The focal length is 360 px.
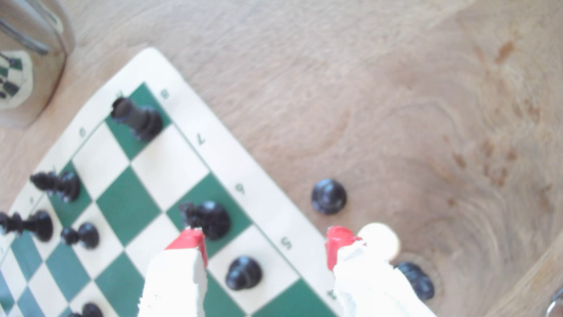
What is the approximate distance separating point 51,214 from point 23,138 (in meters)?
0.07

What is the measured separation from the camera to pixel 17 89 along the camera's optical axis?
0.17m

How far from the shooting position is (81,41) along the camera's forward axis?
0.21m

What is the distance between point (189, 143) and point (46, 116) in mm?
132

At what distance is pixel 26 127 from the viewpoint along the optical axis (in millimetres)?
208

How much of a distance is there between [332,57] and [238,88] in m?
0.06

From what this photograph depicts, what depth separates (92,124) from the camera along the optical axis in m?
0.20

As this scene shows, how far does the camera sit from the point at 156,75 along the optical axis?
0.675 ft

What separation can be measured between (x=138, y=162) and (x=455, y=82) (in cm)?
19.8

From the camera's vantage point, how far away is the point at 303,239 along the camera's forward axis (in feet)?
0.62

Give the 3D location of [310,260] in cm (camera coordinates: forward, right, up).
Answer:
(18.6, 0.8, -5.0)

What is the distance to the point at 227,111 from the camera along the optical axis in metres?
0.20

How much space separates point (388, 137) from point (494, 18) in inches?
5.24

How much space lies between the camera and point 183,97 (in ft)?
0.67

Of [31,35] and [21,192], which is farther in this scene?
[21,192]

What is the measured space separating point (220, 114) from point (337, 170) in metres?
0.07

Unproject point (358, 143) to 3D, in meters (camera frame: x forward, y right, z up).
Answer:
(0.195, 0.034, 0.012)

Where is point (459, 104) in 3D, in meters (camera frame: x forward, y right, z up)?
(0.196, 0.098, 0.037)

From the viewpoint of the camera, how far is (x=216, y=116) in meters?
0.20
